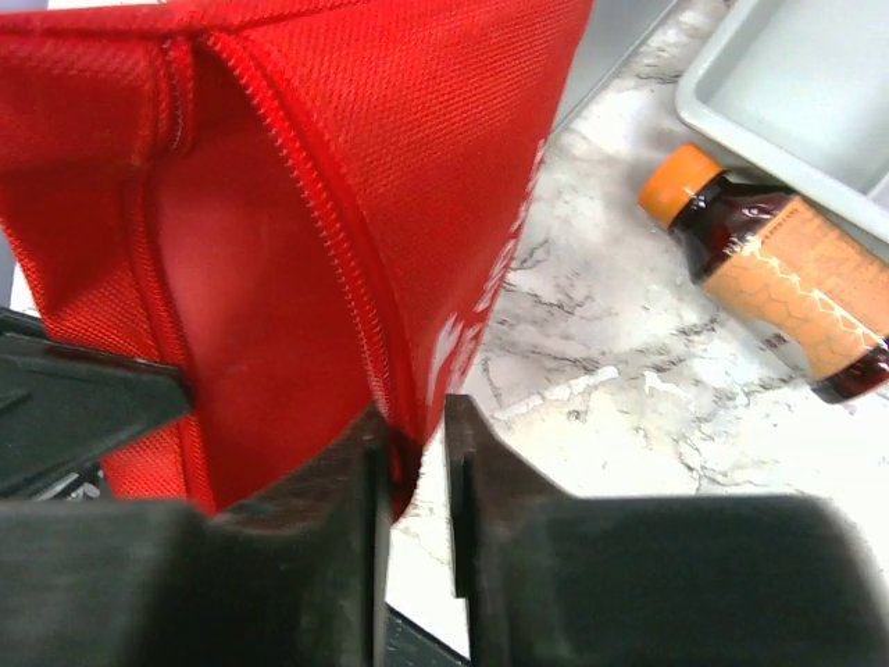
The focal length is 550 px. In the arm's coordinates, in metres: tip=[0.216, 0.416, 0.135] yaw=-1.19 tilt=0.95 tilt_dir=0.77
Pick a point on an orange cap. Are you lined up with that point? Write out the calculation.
Orange cap: at (689, 167)
Going straight down, the gripper lands at: (546, 367)
Offset right in the image ~ 0.063 m
Offset up in the image ~ 0.075 m
Image right, in the arm's axes = (cos(yaw), sin(yaw)) = (cos(-1.19), sin(-1.19)) = (0.372, -0.928)
Image up, in the arm's axes = (-sin(yaw), cos(yaw)) = (0.928, 0.372)
Move = offset right * image right + offset up * image up = 0.063 * (0.372, -0.928) + 0.075 * (0.928, 0.372) = (0.093, -0.031) m
Goal = tip + move = (0.216, 0.416) + (0.093, -0.031) = (0.309, 0.385) m
Length of the move = sqrt(0.093**2 + (-0.031)**2) = 0.098 m
Lined up (within 0.02 m)? 0.098 >= 0.02, so no
